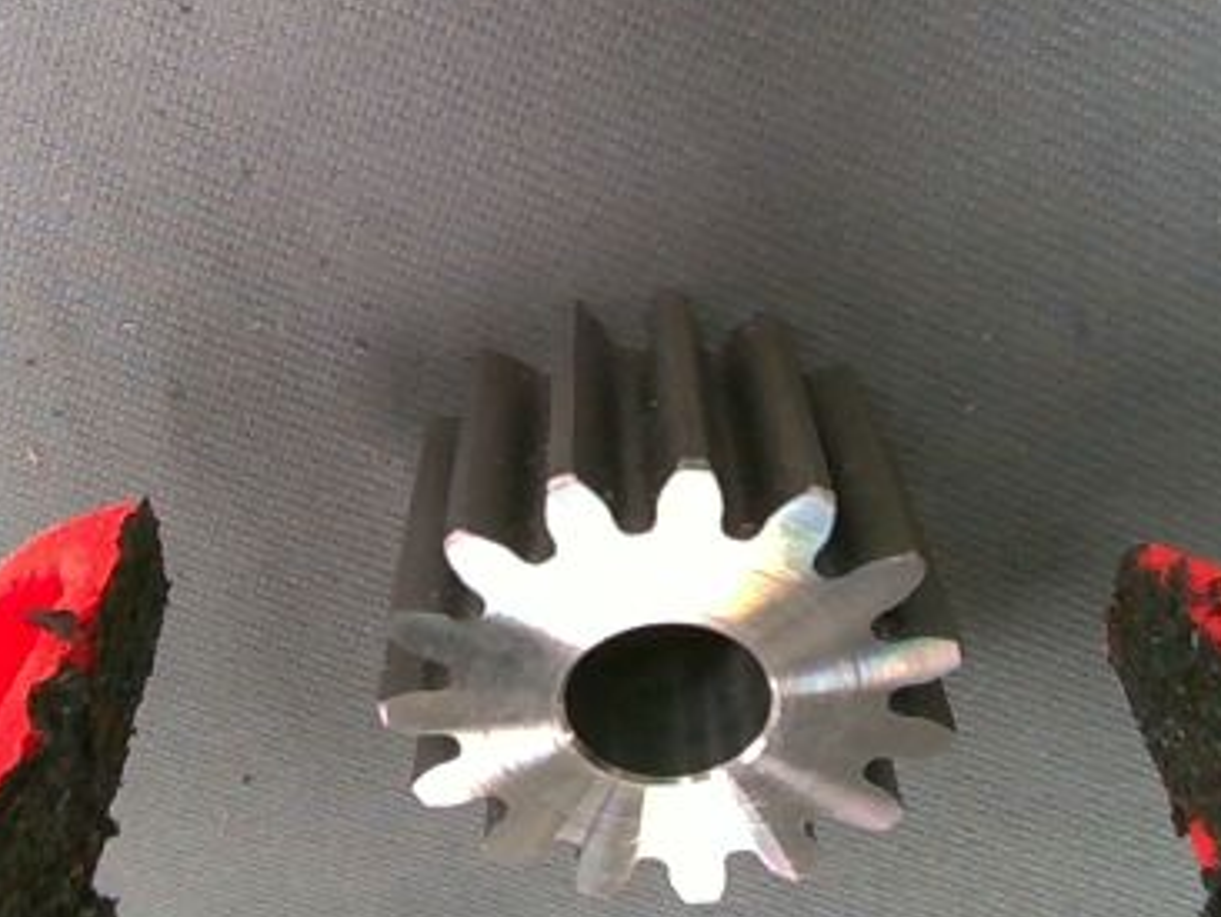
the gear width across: 0.040 m.
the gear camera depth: 0.088 m.
